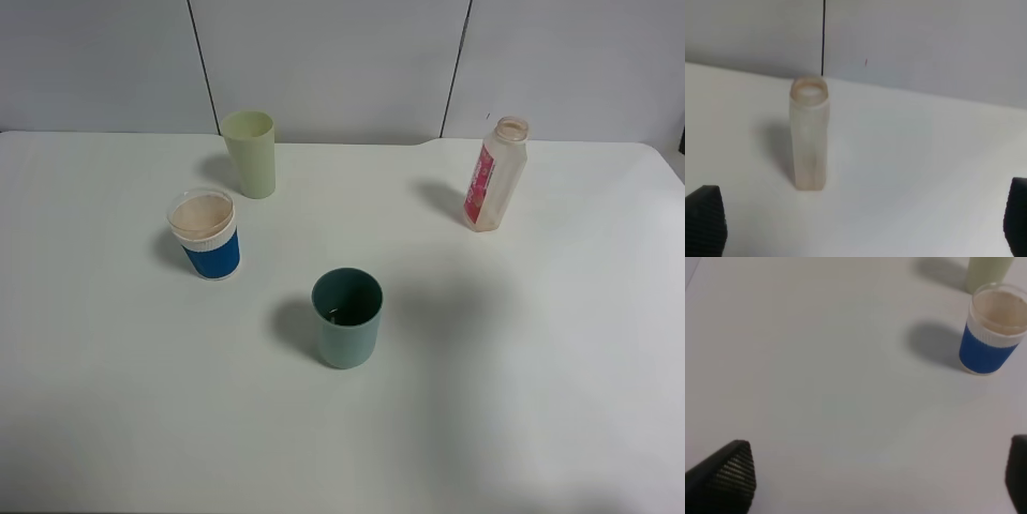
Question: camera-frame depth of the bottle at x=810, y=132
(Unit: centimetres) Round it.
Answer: 36 cm

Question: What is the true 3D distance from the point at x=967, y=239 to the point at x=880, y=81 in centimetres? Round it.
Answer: 30 cm

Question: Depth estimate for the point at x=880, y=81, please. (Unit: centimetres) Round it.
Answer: 61 cm

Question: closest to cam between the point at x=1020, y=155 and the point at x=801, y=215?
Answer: the point at x=801, y=215

